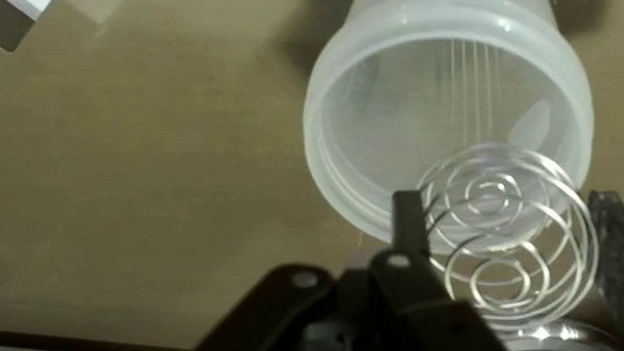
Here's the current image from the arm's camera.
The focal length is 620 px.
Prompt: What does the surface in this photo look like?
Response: It is a plain, smooth, brownish surface.

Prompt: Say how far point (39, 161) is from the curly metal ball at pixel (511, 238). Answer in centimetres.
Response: 41.4 centimeters.

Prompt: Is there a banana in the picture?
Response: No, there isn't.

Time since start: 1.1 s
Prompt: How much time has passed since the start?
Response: 1.1 seconds have passed since the start.

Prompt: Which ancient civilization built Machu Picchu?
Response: The Inca

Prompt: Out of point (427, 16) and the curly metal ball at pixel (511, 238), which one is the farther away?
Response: The curly metal ball at pixel (511, 238).

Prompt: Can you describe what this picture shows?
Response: A dark gripper is next to a silver wire ball, with a translucent white plastic container lying open beside it on a brownish surface.

